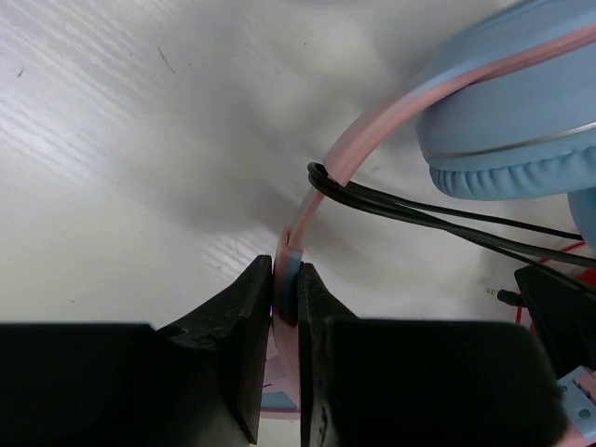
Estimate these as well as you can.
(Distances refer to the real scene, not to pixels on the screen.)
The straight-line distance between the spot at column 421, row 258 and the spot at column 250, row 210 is 12.1 cm.
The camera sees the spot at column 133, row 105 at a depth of 15.9 cm.
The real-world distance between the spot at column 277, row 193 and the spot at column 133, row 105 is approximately 8.0 cm.
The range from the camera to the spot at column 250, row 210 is 19.7 cm.
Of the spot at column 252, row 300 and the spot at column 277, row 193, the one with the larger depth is the spot at column 277, row 193.
